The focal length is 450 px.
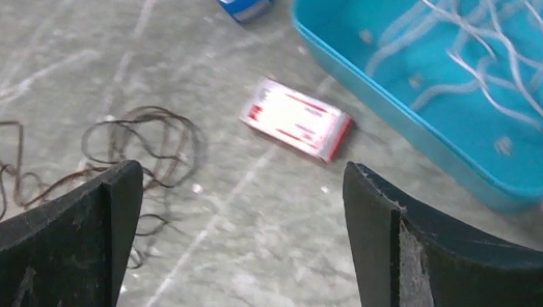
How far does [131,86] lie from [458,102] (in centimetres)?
26.4

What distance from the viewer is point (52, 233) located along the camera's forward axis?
0.09 metres

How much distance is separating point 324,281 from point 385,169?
82 millimetres

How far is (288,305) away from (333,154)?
0.336ft

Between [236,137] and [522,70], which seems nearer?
[522,70]

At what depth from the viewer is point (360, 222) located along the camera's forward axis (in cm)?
12.5

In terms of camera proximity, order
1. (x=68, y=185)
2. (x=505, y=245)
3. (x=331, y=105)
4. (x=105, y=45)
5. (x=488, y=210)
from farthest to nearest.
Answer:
(x=105, y=45) > (x=68, y=185) > (x=331, y=105) > (x=488, y=210) > (x=505, y=245)

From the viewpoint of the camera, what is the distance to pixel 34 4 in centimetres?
46.2

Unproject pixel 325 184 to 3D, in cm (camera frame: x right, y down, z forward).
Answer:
(3.6, 2.0, 31.0)

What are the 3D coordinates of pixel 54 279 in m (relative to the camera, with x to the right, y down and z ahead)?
(-0.041, 0.024, 0.086)

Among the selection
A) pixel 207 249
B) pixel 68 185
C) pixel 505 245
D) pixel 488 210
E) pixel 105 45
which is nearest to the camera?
pixel 505 245

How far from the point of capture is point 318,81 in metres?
0.33

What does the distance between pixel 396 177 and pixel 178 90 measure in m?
0.19

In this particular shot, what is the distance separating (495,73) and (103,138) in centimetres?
30.7

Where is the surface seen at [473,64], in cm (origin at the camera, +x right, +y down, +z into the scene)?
(13.0, -5.8, 28.9)

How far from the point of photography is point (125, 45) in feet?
1.32

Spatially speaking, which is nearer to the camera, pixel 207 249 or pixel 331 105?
pixel 331 105

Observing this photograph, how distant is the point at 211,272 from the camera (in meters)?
0.32

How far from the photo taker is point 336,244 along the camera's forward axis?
29.8 centimetres

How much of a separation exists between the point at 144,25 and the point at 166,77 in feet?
0.20

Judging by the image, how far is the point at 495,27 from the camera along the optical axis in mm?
281

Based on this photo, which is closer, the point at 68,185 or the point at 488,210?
the point at 488,210

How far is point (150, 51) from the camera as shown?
1.283 ft
